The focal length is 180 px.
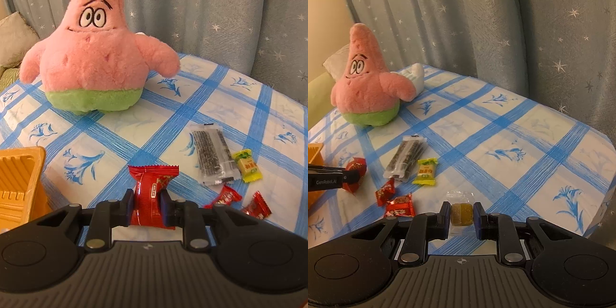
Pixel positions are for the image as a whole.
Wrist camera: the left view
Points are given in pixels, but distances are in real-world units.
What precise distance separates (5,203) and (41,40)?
1063 mm

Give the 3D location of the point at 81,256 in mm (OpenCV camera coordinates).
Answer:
(-26, 37, 52)

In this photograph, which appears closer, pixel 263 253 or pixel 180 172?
pixel 263 253

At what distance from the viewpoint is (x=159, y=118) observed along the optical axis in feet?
0.862

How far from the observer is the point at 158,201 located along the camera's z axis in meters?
0.140

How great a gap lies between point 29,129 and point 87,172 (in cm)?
16.2

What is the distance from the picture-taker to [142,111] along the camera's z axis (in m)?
0.273

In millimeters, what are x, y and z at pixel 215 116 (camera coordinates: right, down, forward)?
(98, -59, 266)

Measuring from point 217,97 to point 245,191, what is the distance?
180mm

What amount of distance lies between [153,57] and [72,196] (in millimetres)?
208

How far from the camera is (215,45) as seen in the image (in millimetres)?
343

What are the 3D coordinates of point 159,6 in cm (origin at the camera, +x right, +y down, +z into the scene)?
(2.3, -44.9, 40.2)

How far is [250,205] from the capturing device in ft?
0.546

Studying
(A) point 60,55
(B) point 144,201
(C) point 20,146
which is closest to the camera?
(B) point 144,201

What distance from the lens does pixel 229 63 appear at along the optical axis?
35.3cm

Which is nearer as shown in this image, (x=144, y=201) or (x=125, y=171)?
(x=144, y=201)

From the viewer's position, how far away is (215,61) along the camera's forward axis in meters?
0.375

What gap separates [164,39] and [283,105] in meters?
0.427

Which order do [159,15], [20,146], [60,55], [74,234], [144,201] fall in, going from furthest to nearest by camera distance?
[159,15] → [20,146] → [60,55] → [144,201] → [74,234]

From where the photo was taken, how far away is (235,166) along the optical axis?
188mm

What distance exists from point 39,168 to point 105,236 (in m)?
0.123

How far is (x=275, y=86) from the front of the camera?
1.282 feet

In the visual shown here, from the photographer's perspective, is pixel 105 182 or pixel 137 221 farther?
pixel 105 182
